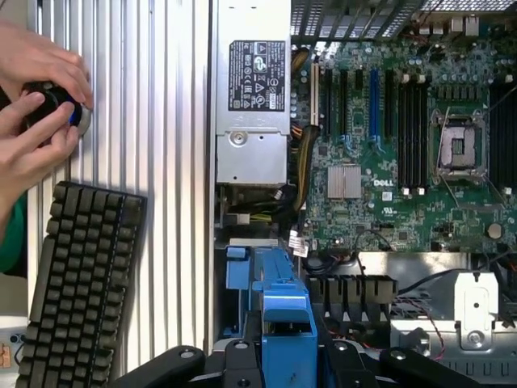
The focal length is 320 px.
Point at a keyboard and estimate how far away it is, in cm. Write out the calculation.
Position in the image: (77, 283)
Endpoints: (36, 283), (124, 301)
Size in the image = √((124 - 36)² + (301 - 283)²) = 90 px
Real size ≈ 11.9 cm
Distance = focal length · real size / size in the image = 320 · 11.9 / 90 = 42.3 cm
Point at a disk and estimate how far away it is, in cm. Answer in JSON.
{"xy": [287, 339], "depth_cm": 10.4}
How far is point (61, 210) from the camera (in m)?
0.417
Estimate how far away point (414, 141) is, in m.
0.417
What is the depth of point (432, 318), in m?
0.344
